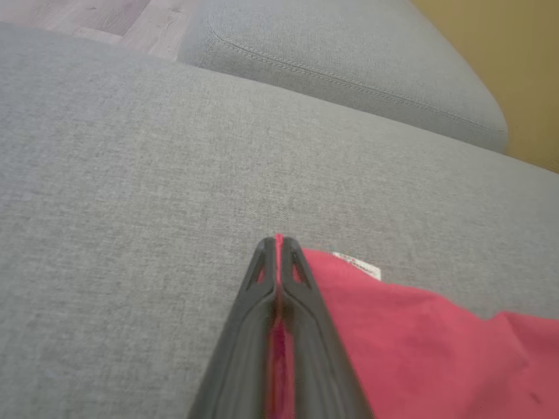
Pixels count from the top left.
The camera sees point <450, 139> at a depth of 28 cm.
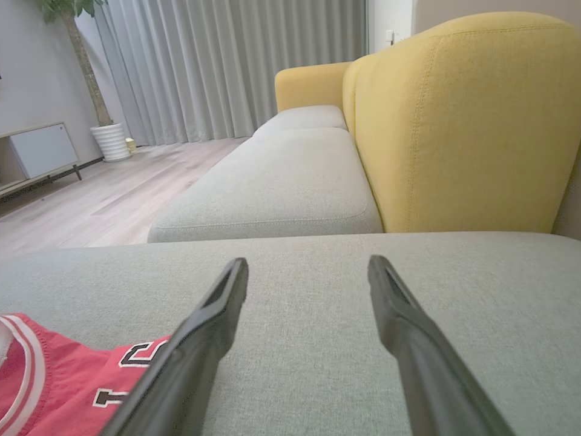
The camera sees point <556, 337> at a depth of 25 cm.
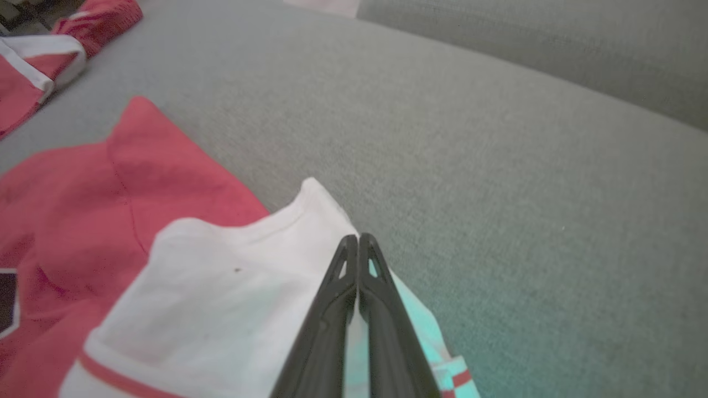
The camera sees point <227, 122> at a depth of 20 cm.
